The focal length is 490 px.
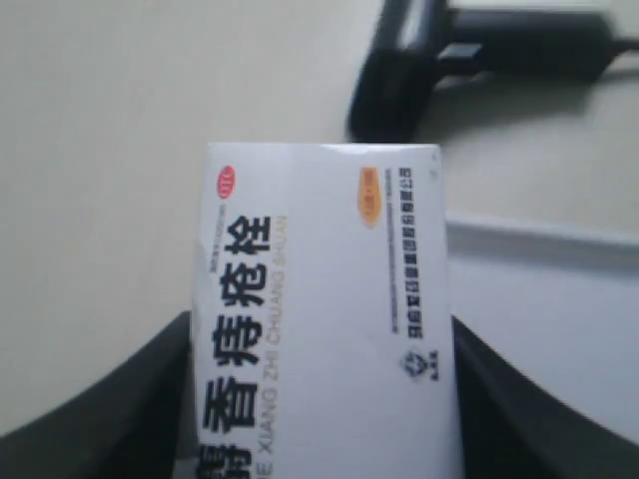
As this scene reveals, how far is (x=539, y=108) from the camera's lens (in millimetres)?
305

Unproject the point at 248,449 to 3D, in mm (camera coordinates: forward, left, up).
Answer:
(64, 9, -30)

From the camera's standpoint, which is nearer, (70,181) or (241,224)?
(241,224)

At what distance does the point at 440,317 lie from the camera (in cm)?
9.5

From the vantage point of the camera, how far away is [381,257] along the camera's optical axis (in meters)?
0.10

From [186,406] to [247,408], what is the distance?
0.81 inches

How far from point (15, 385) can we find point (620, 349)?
0.28m

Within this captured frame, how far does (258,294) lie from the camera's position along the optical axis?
0.314 ft

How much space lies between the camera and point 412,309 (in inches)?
3.72

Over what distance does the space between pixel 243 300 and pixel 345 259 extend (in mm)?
22

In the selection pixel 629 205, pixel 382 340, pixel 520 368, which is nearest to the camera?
pixel 382 340

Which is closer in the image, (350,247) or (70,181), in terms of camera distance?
(350,247)

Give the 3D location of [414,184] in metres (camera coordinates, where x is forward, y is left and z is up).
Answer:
(0.103, -0.020, 0.007)

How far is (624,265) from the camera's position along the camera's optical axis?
0.25m

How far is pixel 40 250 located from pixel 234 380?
222mm

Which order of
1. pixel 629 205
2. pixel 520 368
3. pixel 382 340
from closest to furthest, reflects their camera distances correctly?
pixel 382 340, pixel 520 368, pixel 629 205

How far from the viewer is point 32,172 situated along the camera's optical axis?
29.3 centimetres

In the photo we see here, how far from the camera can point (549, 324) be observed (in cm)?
23.9

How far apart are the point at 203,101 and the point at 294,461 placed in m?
0.28

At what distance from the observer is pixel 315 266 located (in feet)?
0.32

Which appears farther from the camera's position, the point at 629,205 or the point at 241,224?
the point at 629,205

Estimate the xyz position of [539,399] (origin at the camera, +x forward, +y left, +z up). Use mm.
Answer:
(78, -35, -29)
